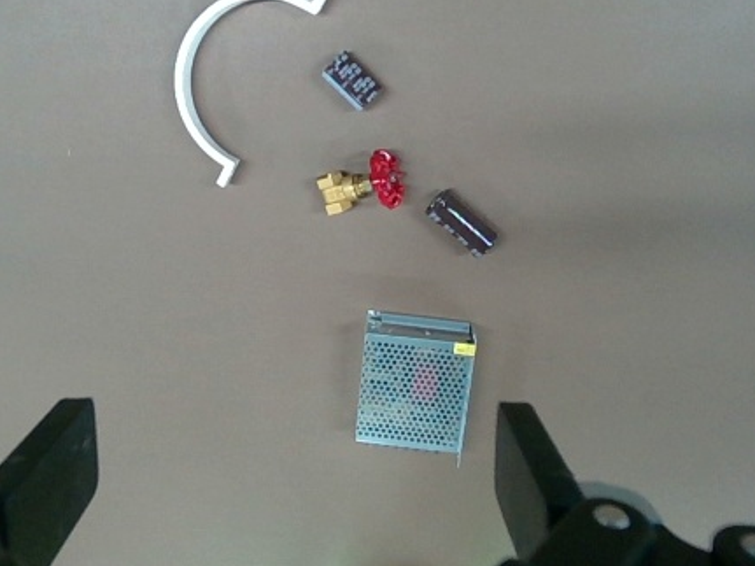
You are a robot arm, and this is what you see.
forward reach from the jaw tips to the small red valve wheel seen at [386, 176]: 41.5 cm
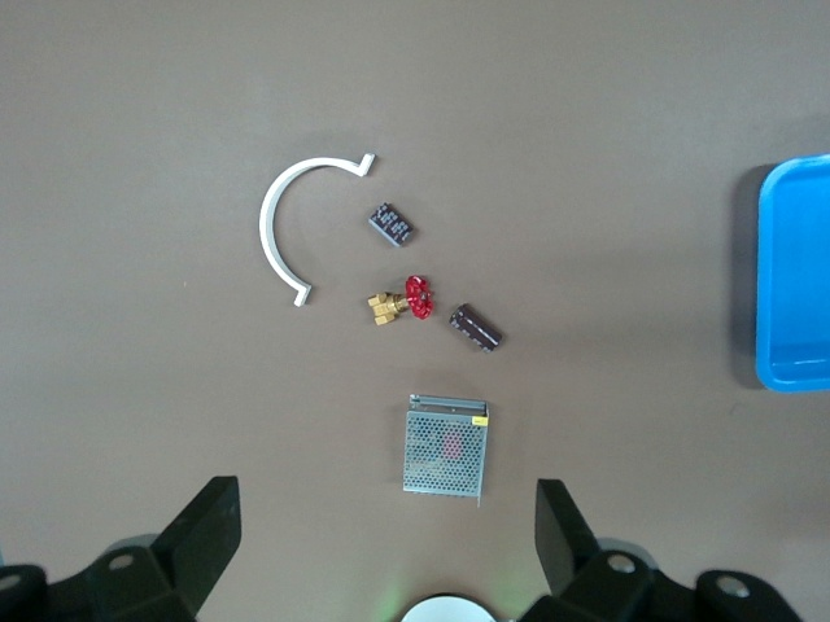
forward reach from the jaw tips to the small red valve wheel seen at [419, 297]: 41.7 cm
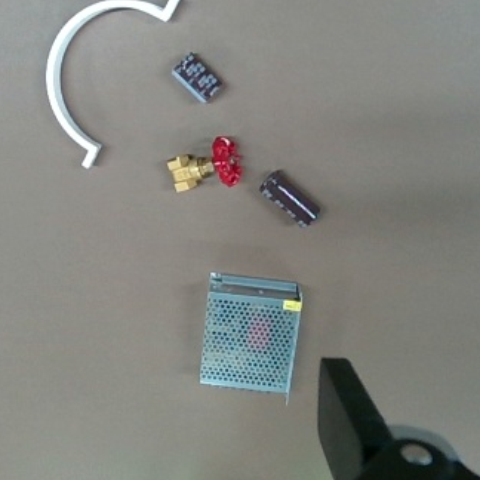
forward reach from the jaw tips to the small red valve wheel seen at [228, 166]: 41.4 cm
